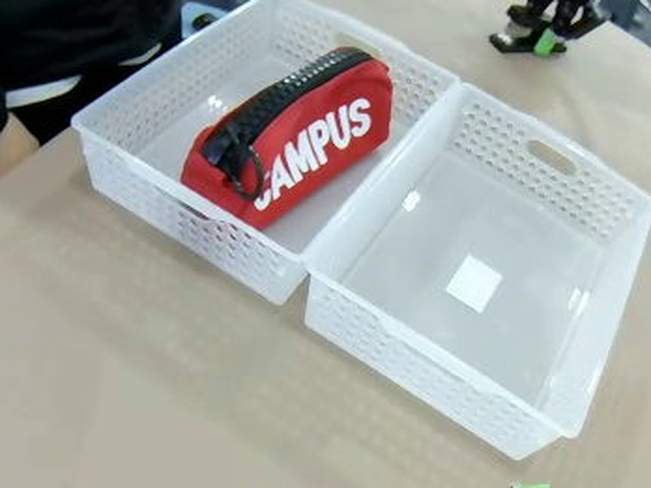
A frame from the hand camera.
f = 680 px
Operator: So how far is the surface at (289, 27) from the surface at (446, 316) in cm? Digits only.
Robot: 34.3
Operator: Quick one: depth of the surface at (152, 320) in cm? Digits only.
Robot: 48.3
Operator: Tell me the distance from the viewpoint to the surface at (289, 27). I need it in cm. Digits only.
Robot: 68.1
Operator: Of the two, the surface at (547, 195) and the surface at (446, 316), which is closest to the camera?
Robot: surface at (446, 316)
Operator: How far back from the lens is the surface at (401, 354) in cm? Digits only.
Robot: 46.2
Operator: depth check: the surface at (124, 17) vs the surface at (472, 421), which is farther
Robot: surface at (124, 17)
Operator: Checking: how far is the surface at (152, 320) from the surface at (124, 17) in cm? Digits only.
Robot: 38.8
